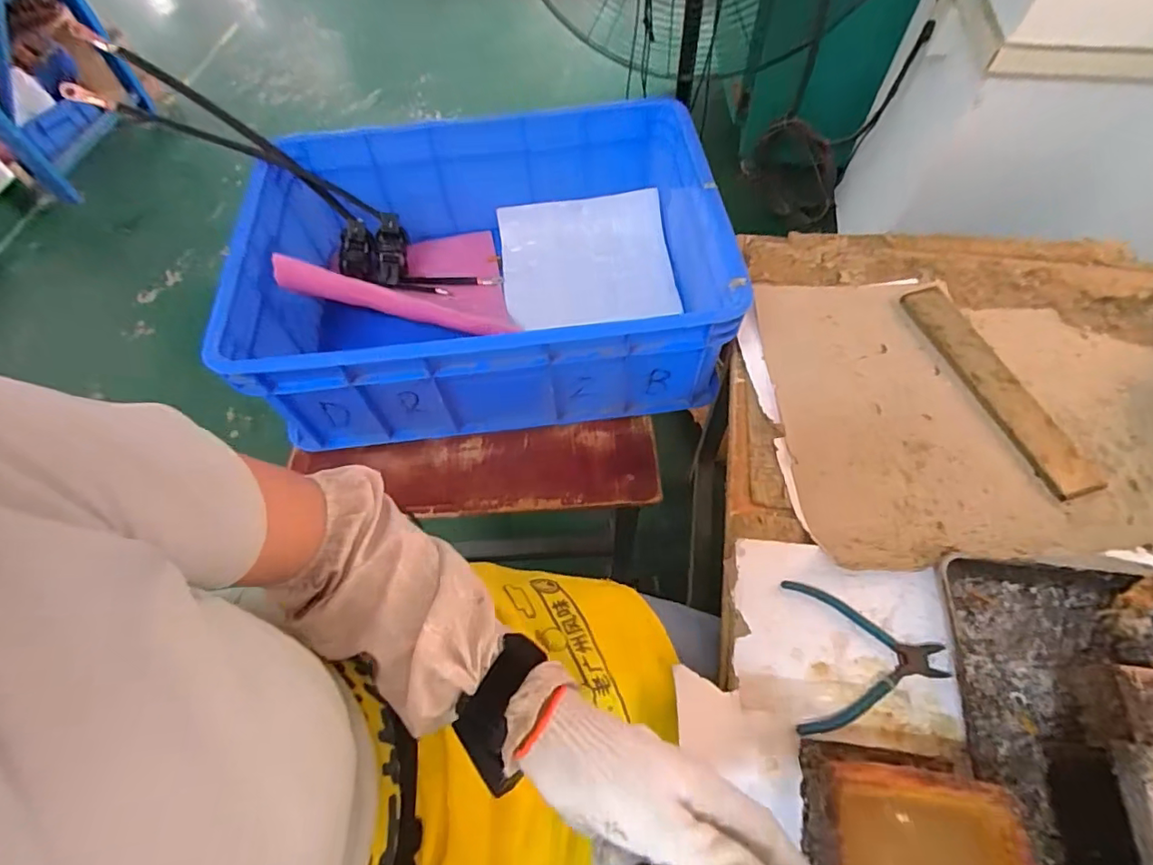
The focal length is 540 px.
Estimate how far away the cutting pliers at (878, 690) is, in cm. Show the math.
Edges: (780, 582), (950, 676)
True size across the line of sight ≈ 17.4 cm
Apparent size = √((950 − 780)² + (676 − 582)²) = 194 px
Distance = focal length × true size ÷ apparent size = 540 × 17.4 ÷ 194 = 48.4 cm
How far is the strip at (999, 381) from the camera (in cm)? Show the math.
Edges: (910, 291), (1086, 494)
True size across the line of sight ≈ 31.8 cm
Apparent size = √((1086 − 910)² + (494 − 291)²) = 269 px
Distance = focal length × true size ÷ apparent size = 540 × 31.8 ÷ 269 = 63.8 cm
